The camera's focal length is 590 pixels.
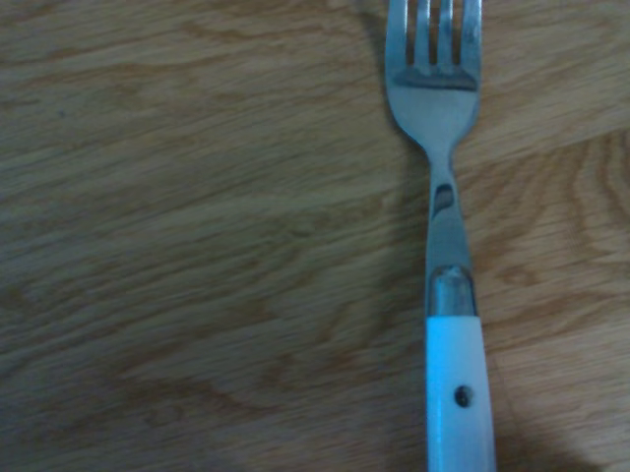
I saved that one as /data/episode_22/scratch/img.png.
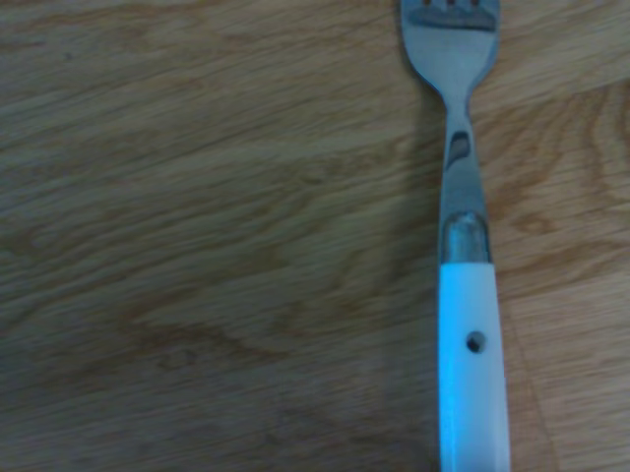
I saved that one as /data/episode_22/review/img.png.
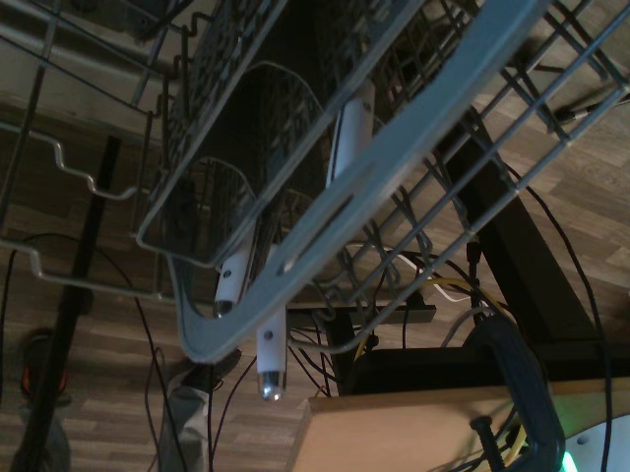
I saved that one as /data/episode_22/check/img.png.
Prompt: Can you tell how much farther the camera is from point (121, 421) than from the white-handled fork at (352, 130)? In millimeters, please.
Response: It's 1764 mm farther away.

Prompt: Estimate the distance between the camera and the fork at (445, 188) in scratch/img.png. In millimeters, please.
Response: It's about 166 mm away.

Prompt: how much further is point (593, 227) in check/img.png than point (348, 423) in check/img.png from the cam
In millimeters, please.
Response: Approximately 1189 mm.

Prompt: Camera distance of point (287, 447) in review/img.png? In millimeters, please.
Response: The depth is 155 mm.

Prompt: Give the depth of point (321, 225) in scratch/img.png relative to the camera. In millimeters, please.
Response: Point (321, 225) in scratch/img.png sits about 172 mm away.

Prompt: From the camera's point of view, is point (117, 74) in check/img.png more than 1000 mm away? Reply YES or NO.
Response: NO

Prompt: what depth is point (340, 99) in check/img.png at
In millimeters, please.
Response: 247 mm.

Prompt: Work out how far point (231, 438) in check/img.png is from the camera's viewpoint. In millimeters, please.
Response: Somewhere near 2227 mm.

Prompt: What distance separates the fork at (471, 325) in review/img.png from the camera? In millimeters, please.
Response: Roughly 146 mm.

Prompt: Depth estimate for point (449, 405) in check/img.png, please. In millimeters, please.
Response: About 473 mm.

